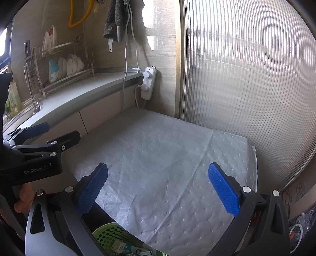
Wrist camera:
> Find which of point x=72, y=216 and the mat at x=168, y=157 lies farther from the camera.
The mat at x=168, y=157
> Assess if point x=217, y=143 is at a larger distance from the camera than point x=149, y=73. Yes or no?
No
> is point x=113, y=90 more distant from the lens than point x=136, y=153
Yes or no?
Yes
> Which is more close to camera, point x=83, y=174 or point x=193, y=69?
Point x=83, y=174
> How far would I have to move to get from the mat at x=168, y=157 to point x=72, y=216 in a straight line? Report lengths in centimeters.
29.6 cm
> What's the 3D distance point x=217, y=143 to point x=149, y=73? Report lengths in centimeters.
39.8 cm
